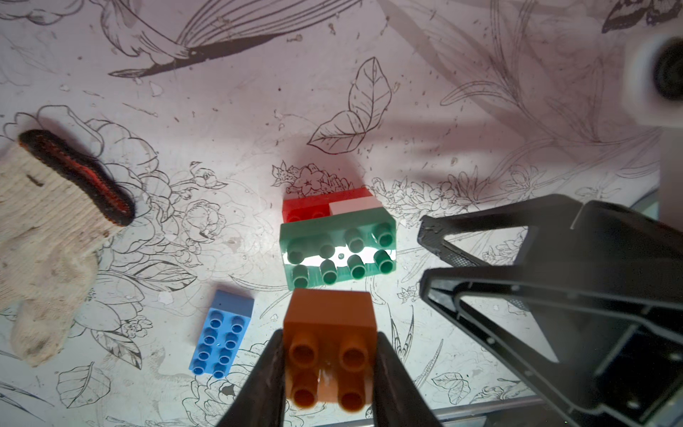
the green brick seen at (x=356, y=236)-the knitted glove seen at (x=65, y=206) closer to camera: The green brick.
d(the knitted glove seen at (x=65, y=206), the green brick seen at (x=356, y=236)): 18.2 centimeters.
